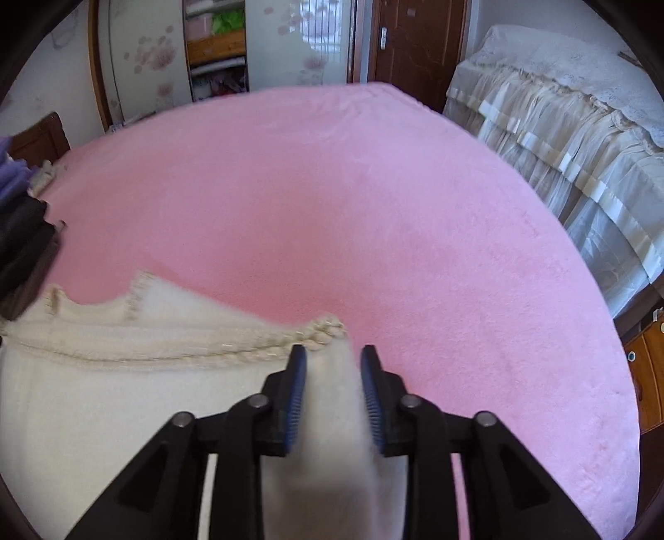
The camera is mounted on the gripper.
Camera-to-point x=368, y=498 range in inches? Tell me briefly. Maybe 3.7 inches.
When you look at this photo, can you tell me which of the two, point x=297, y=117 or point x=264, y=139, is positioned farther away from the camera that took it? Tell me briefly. Point x=297, y=117.
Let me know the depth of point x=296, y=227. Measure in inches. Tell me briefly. 9.4 inches.
